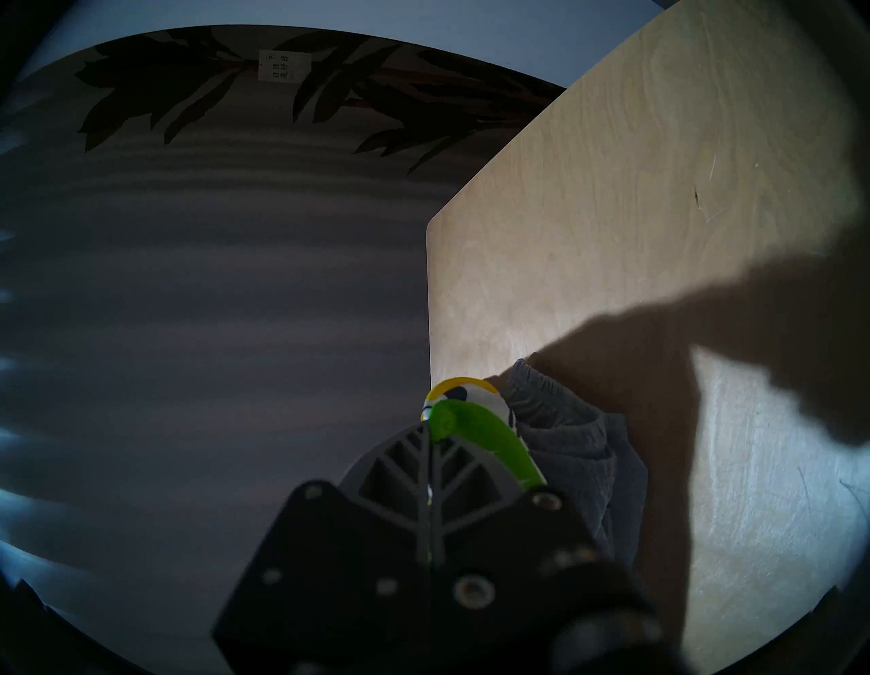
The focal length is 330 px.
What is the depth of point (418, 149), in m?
1.045
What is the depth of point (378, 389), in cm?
98.6
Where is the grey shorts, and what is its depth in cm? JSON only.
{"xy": [574, 451], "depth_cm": 18.1}
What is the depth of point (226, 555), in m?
0.837
